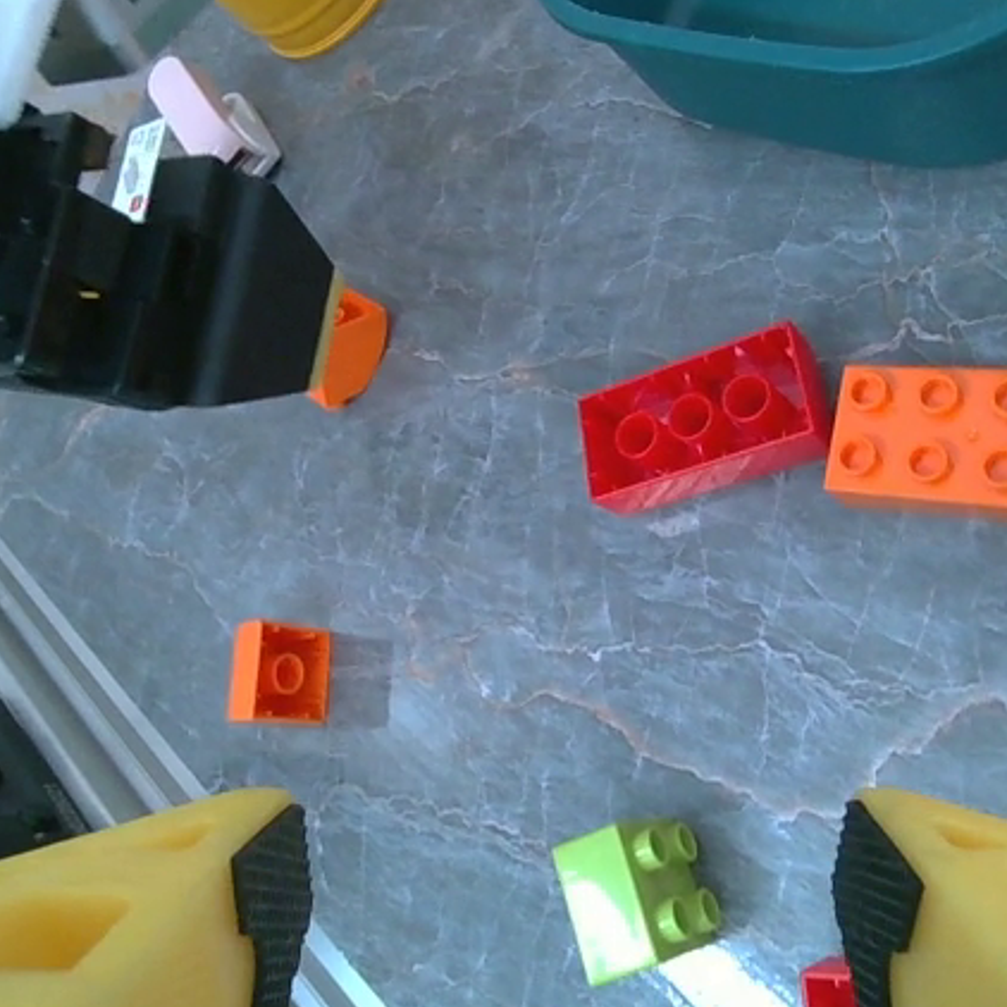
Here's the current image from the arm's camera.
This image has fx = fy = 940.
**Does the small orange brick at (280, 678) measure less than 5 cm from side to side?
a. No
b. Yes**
b.

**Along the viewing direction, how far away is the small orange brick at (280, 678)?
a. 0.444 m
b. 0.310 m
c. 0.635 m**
b.

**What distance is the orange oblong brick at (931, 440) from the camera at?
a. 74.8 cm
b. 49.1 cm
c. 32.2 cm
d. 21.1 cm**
d.

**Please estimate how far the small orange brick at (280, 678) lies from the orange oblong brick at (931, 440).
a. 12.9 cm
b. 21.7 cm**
b.

